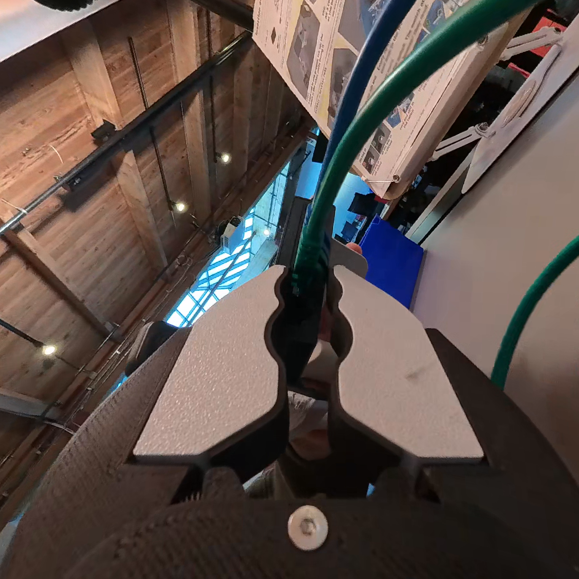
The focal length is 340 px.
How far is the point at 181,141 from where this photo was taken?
474.3 centimetres

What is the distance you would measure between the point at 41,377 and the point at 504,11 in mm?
5610

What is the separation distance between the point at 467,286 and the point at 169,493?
1.087 feet

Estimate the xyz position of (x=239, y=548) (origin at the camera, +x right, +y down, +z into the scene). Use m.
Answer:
(-0.007, 0.036, 0.048)

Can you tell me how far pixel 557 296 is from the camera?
19.2 centimetres

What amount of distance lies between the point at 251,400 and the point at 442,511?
41 mm

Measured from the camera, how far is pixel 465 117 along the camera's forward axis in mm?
1680

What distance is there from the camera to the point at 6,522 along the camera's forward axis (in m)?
4.380

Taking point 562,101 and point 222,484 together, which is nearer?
point 222,484

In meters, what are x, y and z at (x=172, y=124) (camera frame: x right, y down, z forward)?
(-1.443, -2.058, 4.358)

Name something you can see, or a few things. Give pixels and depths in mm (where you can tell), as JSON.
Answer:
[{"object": "stand", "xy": [342, 17], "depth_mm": 457}, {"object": "grey table", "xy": [564, 283]}, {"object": "blue cord", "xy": [377, 31]}, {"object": "green cord", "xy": [407, 74]}]

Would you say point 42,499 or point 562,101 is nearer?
point 42,499

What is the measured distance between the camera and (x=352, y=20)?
0.444 metres

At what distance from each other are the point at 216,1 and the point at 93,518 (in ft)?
3.696

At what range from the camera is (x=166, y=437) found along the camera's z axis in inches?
2.67

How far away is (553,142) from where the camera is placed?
30.3 centimetres

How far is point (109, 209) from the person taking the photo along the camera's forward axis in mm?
4114
